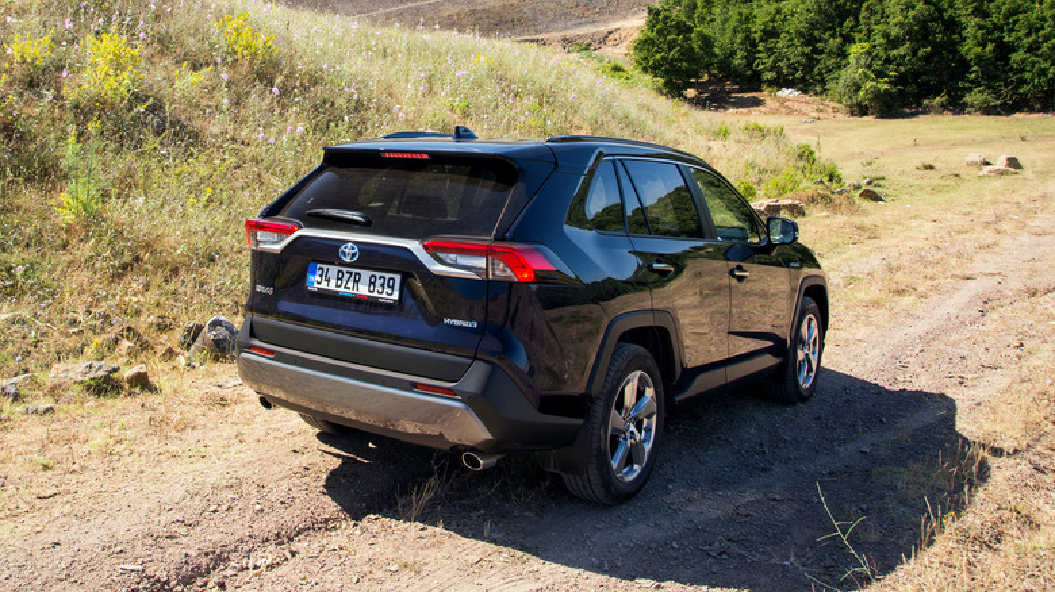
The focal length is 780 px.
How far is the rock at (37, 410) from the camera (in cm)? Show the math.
Opposite edges: (23, 410), (54, 409)
Actual size ≈ 18.7 cm
Size in the image = sqrt((54 - 23)^2 + (410 - 409)^2) = 31 px
Depth = focal length * actual size / size in the image = 780 * 18.7 / 31 = 470.5 cm
